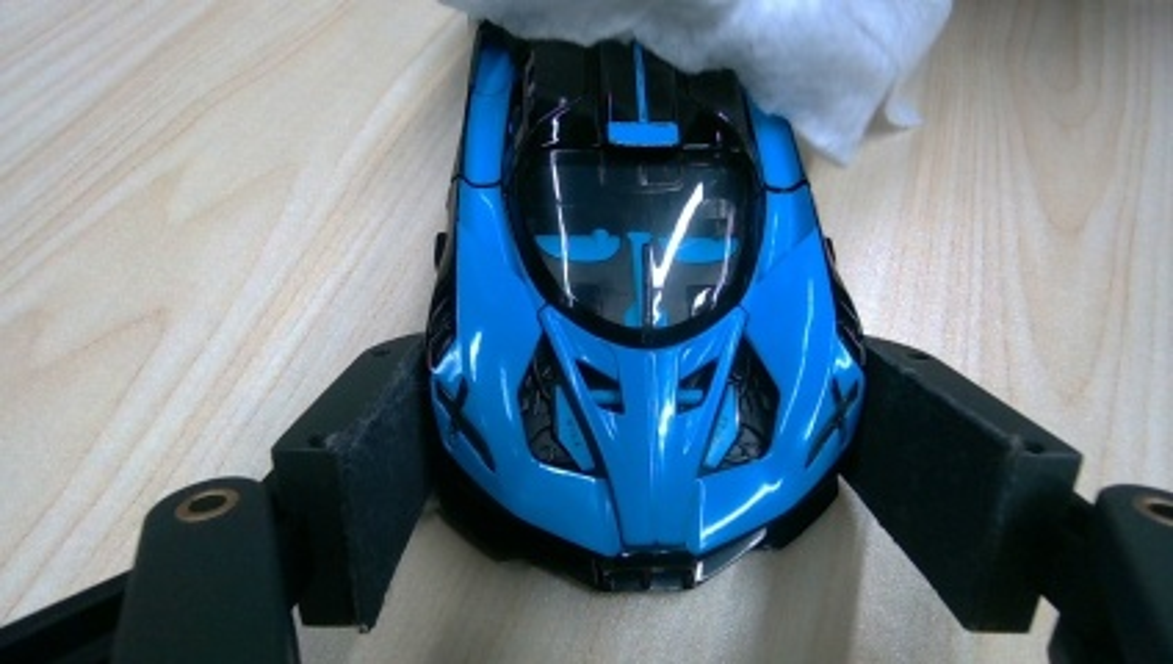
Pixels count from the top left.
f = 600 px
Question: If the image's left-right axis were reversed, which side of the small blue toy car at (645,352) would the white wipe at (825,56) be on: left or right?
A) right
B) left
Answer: B

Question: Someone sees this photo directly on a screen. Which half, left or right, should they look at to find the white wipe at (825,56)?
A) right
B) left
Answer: A

